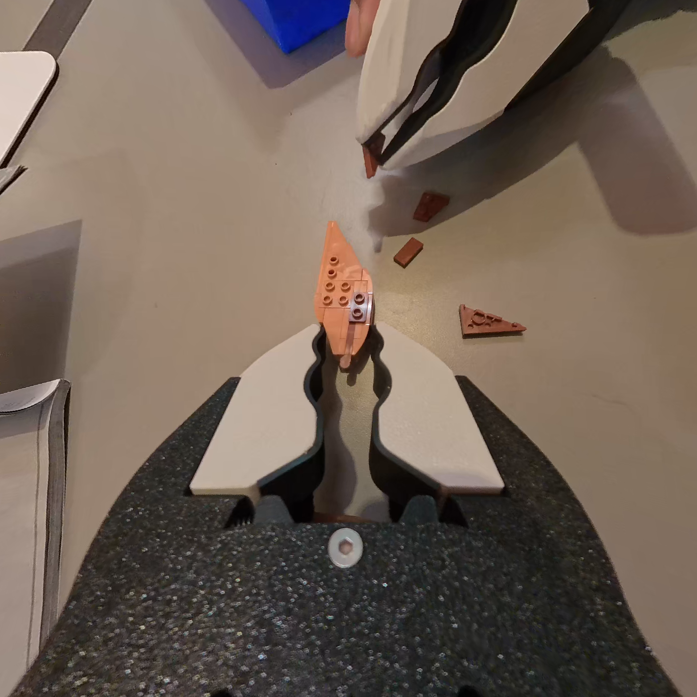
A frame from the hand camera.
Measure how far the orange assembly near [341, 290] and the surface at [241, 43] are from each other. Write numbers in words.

Two hundred thirty-six millimetres

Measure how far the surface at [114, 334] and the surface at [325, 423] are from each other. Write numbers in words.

One hundred forty millimetres

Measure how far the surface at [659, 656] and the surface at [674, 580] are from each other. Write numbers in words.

Twenty-six millimetres

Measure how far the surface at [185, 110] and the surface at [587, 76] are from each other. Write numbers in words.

Two hundred sixty-five millimetres

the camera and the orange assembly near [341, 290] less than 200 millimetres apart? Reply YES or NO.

YES

